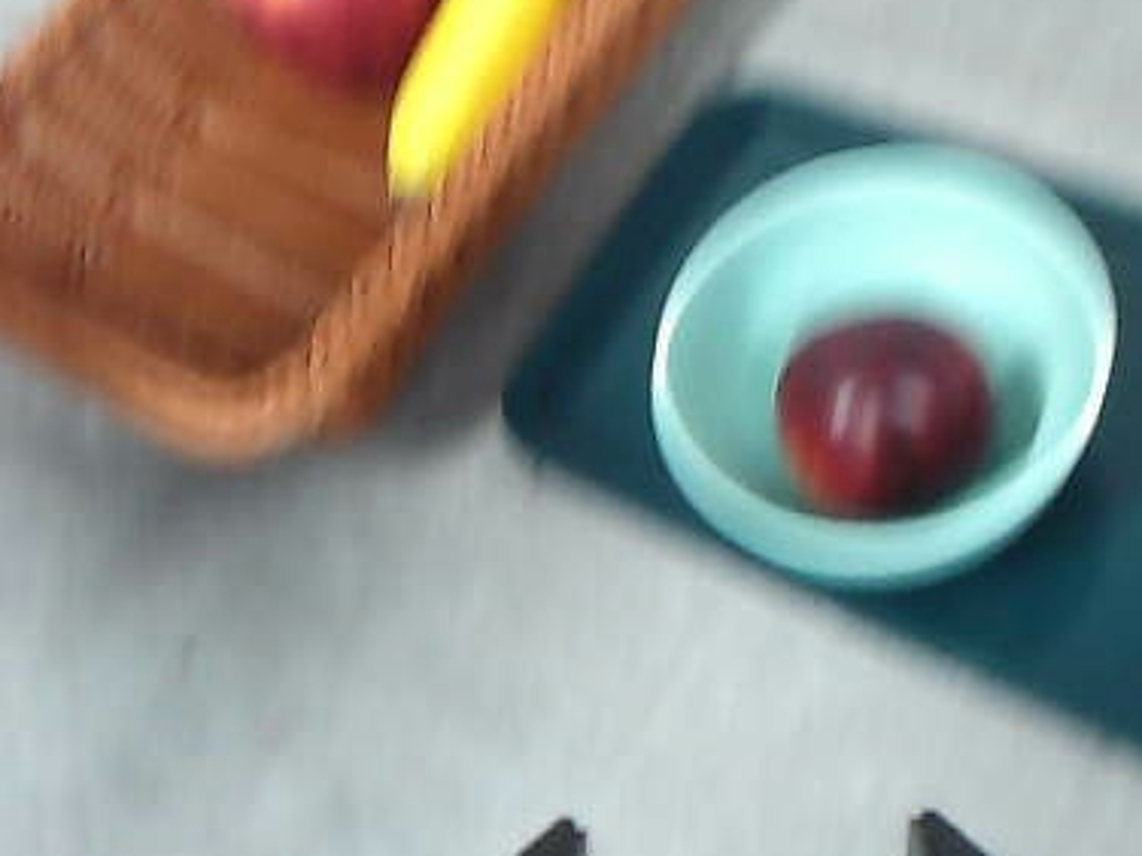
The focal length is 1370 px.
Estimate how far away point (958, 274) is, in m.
0.39
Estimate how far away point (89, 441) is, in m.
0.47
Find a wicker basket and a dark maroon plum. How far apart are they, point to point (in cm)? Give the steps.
Wicker basket: at (153, 204), depth ≈ 50.0 cm
Dark maroon plum: at (882, 399), depth ≈ 35.1 cm
Difference in the image plane ≈ 26.4 cm
Depth difference = 50.0 − 35.1 = 14.9 cm
Total distance = √(difference in the image plane² + depth difference²) = √(26.4² + 14.9²) = 30.3 cm
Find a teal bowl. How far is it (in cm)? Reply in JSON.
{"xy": [921, 232], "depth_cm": 39.1}
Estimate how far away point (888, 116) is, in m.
0.46
